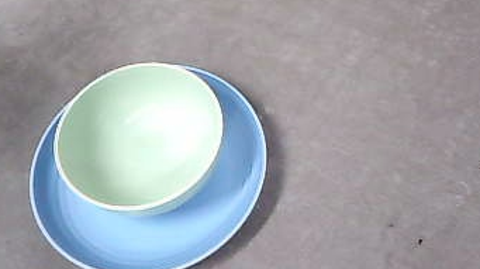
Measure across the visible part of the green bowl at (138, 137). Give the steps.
Actual size ≈ 13.3 cm
Edges: (55, 138), (221, 138)
Apparent size = 221 - 55 = 166 px
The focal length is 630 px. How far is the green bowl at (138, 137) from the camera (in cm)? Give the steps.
Distance = focal length × actual size / apparent size = 630 × 13.3 / 166 = 50.5 cm
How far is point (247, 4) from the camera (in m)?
0.616
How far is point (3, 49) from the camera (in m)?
0.634
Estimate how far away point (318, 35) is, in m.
0.585
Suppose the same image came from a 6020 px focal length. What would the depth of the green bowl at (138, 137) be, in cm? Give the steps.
Distance = focal length × actual size / apparent size = 6020 × 13.3 / 166 = 482.3 cm
